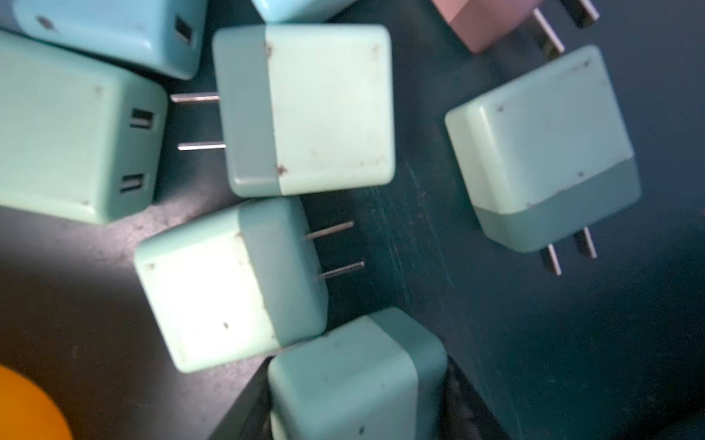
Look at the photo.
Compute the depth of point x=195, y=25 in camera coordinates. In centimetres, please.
About 8.5 centimetres

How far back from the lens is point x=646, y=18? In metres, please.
About 0.103 metres

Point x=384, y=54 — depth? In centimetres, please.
About 7.5 centimetres

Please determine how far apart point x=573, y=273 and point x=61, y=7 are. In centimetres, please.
About 17.6 centimetres

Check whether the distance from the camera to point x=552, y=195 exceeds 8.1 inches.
No

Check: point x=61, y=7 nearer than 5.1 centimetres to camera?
No

